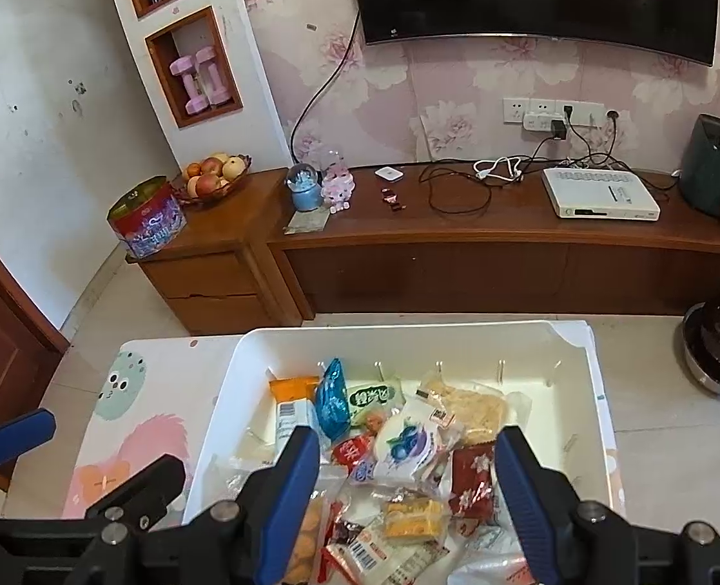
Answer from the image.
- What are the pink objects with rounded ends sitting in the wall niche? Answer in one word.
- Dumbbells
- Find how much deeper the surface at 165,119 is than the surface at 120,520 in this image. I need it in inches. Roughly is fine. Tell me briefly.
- My estimate is 45 in.
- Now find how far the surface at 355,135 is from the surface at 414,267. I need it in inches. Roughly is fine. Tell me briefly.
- My estimate is 21 in.
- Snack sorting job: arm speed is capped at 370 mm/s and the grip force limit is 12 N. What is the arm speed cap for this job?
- The arm speed is capped at 370 mm/s.
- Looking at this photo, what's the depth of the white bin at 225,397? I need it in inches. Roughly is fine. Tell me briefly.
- 13 in, roughly.
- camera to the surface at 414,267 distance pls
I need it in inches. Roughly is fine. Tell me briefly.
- Maybe 46 in.
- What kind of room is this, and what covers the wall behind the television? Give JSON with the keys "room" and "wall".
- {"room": "living room", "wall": "pink floral wallpaper"}
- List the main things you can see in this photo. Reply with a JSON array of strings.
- ["white bin", "packaged snacks", "television", "wooden TV stand", "white router-like box", "cables", "power sockets", "bowl of fruit", "colorful tin", "snow globe", "pink figurine", "pink dumbbells", "gripper fingers"]
